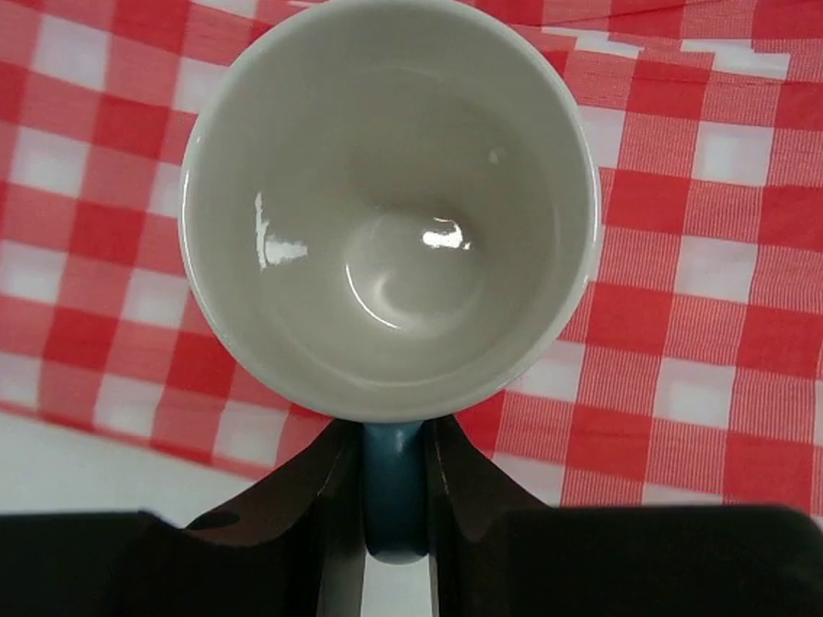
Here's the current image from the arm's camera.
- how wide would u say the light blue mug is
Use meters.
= 0.080
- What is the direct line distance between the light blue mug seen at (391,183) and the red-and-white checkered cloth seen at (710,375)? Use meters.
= 0.178
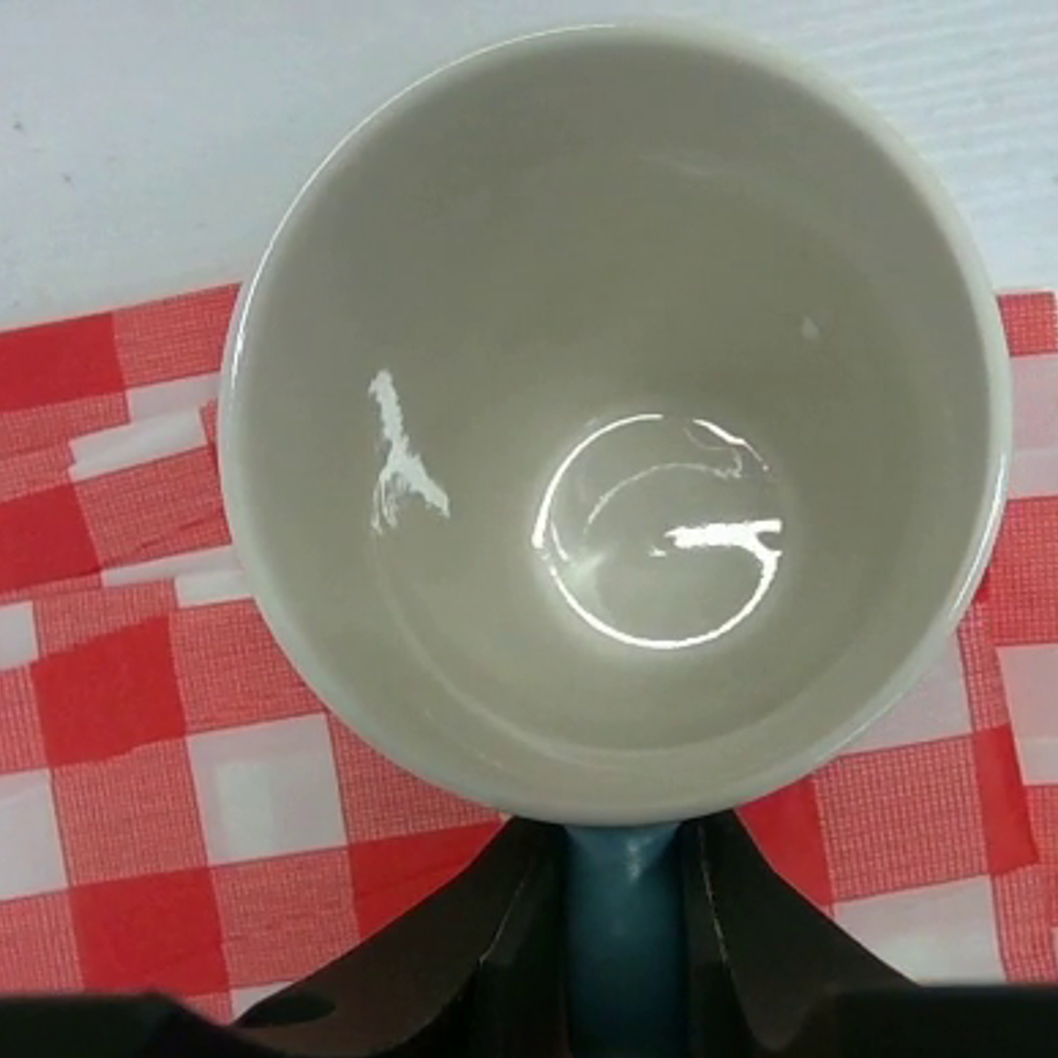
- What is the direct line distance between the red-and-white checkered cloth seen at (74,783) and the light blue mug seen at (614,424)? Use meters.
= 0.153
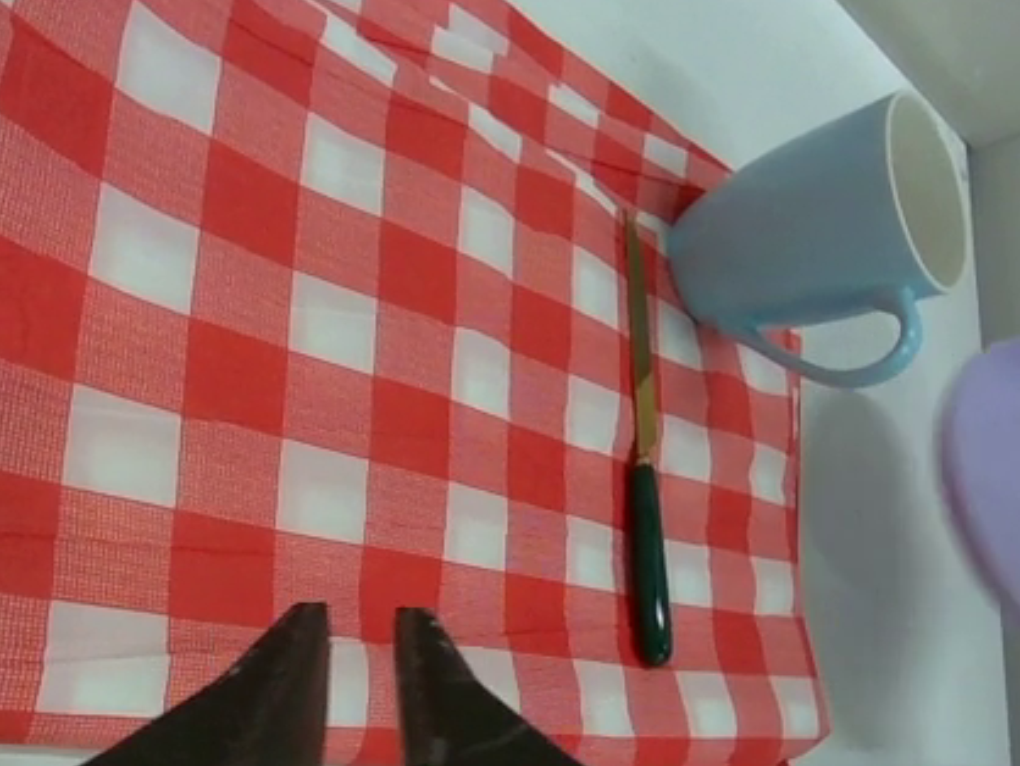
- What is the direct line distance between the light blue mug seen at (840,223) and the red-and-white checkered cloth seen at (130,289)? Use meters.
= 0.276
